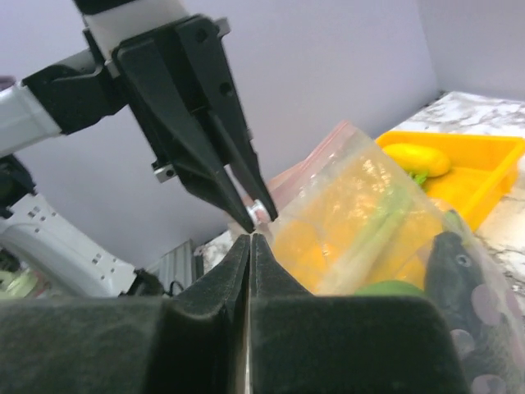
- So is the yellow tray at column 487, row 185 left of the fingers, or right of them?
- right
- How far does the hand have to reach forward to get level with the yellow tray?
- 7.7 inches
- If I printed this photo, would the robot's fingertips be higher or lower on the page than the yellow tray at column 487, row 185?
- lower
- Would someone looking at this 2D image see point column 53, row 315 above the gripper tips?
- no
